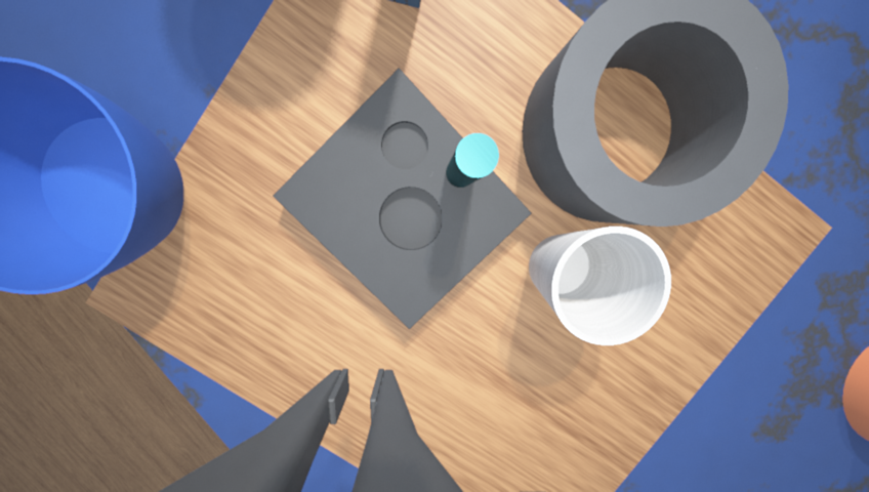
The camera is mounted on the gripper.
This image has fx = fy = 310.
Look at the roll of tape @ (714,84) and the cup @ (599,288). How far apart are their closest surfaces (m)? Approx. 0.006 m
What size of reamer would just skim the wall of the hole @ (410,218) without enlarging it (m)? Approx. 0.037 m
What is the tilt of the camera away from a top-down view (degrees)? Approx. 7°
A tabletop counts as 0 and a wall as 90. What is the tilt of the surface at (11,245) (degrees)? Approx. 74°
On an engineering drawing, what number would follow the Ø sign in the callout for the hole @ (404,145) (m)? Approx. 0.027 m
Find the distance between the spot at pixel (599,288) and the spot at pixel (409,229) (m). Approx. 0.122 m
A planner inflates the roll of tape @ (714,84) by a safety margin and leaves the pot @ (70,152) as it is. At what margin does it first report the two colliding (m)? Approx. 0.199 m
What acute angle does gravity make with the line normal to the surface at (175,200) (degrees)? Approx. 70°
